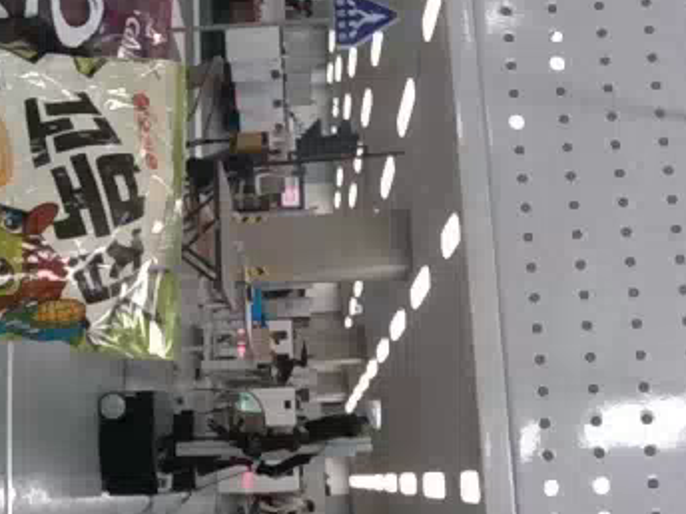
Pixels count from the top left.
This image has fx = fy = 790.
Determine the distance from the spot at (320, 176) to the spot at (82, 96). Report lengths in m. No need to be exact. -> 6.3
How far does the camera sit from the spot at (14, 24)? Report lengths in m. No need to be exact. -> 0.4
distance from camera to the spot at (110, 417)? Report lengths in m. No need to be exact. -> 3.7
Please tell me the depth of the spot at (320, 176) as seen from the camera. Report lengths in m. No need to be exact. -> 6.6
